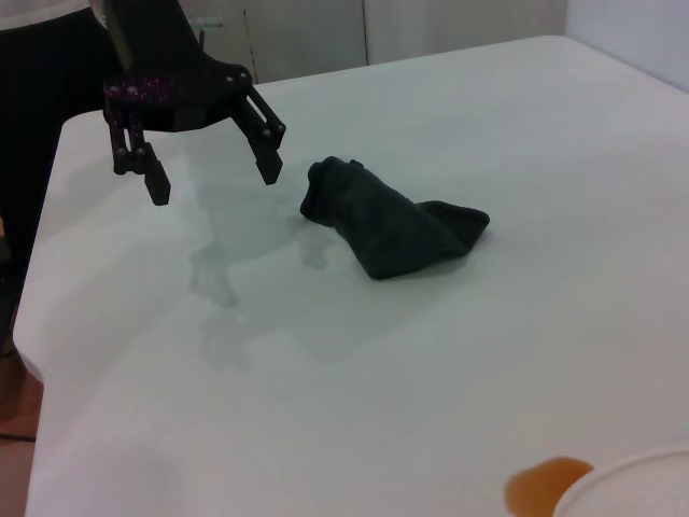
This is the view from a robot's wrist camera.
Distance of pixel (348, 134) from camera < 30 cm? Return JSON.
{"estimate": false}
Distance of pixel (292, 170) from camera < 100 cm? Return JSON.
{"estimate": true}
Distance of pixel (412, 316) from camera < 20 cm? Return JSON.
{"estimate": false}
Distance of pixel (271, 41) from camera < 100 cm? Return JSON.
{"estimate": false}
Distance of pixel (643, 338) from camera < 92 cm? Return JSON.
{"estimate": true}
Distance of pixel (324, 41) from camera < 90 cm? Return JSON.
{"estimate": false}
